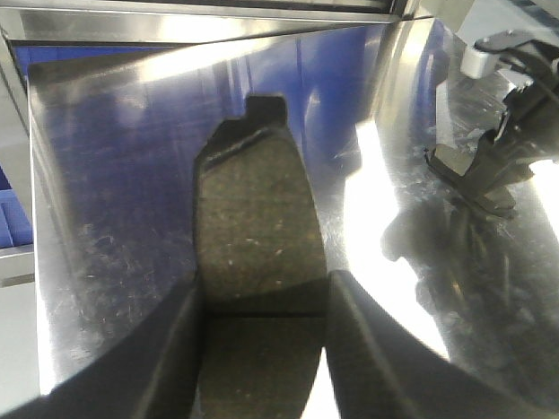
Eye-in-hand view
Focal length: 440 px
Tell me which of the point at <43, 334> and the point at <74, 178> is more distant from the lens.
The point at <74, 178>.
Could you estimate how far the point at <183, 76> is from the camera?
54.8cm.
Estimate the camera's range to the point at <110, 146>.
45.8cm.
Roughly how much farther back than the point at <498, 332> is the point at <521, 177>?
6.5cm.
I need the actual distance from the point at <43, 334> to the point at <74, 178>, not the on-screen one.
15.9cm.
From this vantage point, how far off is the point at <457, 376>?
7.3cm.
